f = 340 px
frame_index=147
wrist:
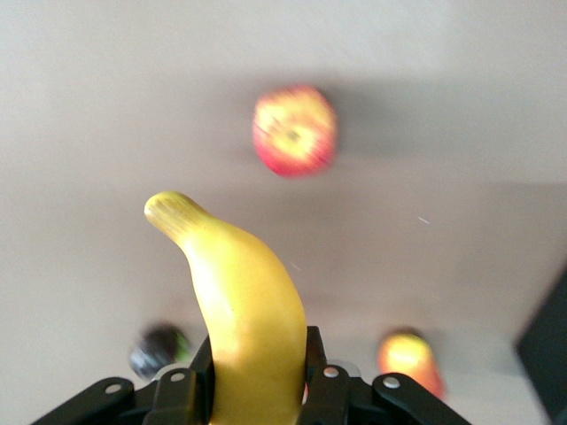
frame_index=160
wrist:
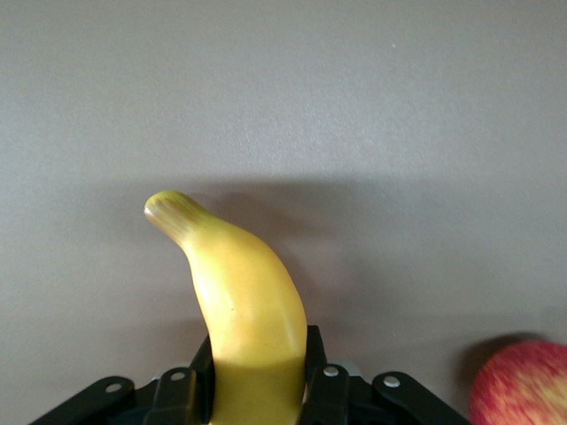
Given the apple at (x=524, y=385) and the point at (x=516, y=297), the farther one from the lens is the point at (x=516, y=297).
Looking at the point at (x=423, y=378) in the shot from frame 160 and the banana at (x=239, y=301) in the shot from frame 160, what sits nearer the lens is the banana at (x=239, y=301) in the shot from frame 160.
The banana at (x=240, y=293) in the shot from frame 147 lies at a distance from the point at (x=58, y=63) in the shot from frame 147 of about 32.0 centimetres.
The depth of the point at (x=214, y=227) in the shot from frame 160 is 13.5 centimetres.
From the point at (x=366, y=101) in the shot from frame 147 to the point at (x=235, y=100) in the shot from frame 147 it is 11.7 centimetres.
